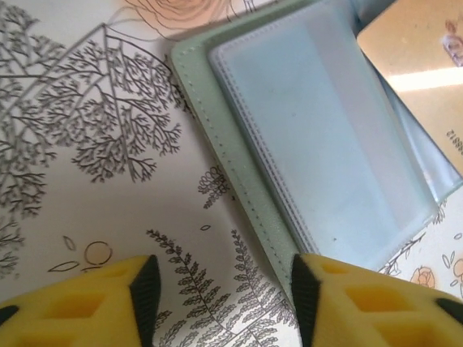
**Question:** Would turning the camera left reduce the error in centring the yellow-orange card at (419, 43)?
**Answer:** No

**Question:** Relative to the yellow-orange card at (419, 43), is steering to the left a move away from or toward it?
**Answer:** Away from

